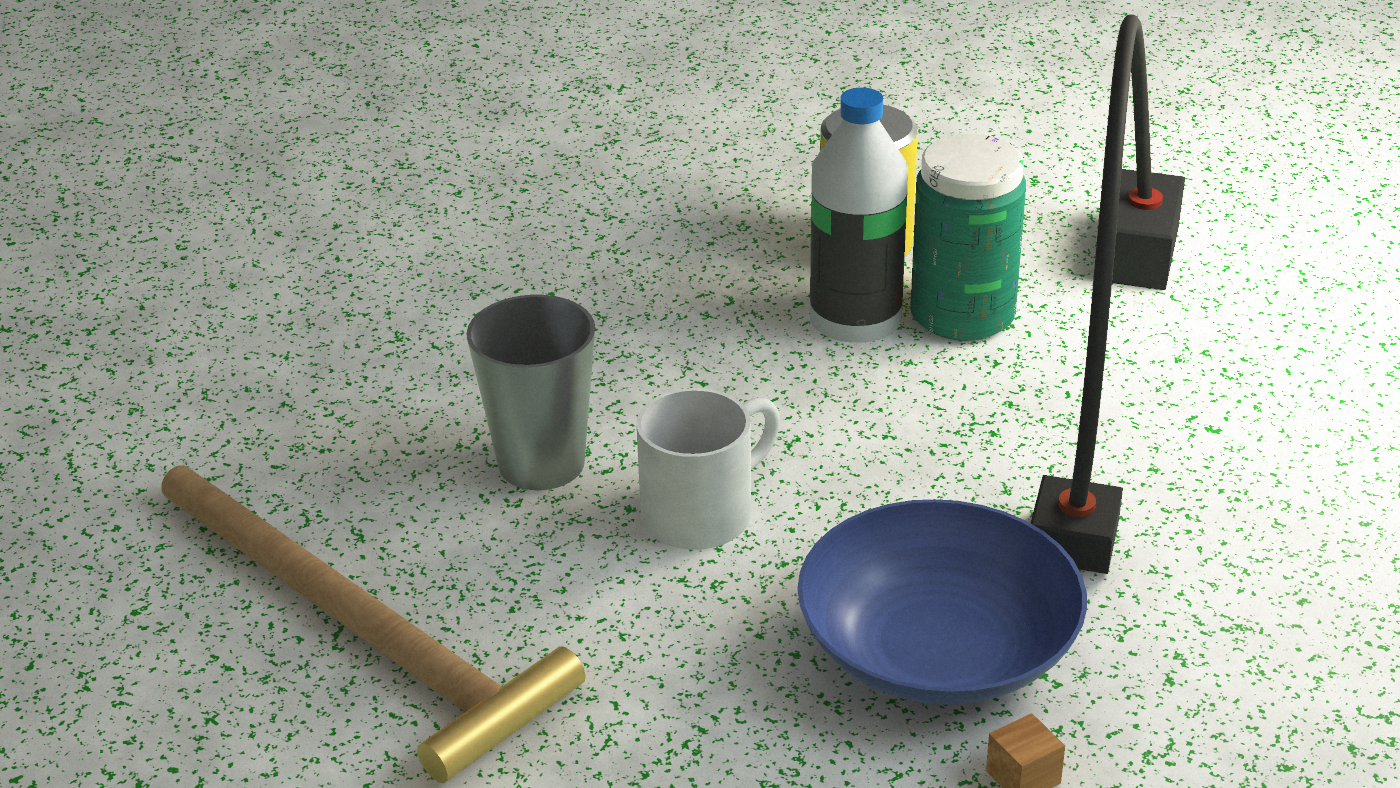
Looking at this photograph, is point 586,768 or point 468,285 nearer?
point 586,768

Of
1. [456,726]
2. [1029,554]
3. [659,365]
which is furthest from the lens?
[659,365]

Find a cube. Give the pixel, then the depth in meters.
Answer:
[1025, 755], 1.209 meters

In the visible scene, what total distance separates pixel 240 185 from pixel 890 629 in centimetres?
75.3

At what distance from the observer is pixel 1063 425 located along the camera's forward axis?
4.939 ft

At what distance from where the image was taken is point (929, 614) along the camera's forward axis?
1344 millimetres

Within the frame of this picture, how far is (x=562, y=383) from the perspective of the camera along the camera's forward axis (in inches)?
55.11

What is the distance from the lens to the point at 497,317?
1.45 meters

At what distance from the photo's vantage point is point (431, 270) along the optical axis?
5.521 feet

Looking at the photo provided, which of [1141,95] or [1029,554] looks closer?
[1029,554]

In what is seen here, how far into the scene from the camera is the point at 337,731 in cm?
127.7

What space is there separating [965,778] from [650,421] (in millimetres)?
326

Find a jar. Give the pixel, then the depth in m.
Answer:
[967,236], 1.531 m

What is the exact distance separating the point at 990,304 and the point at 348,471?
18.82 inches

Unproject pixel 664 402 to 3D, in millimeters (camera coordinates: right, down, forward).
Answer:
(-23, 6, 1415)

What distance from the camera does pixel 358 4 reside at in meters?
2.06

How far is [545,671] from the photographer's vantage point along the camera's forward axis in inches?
50.29

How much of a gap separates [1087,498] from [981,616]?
111mm

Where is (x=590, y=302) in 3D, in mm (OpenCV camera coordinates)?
(-84, -70, 1642)
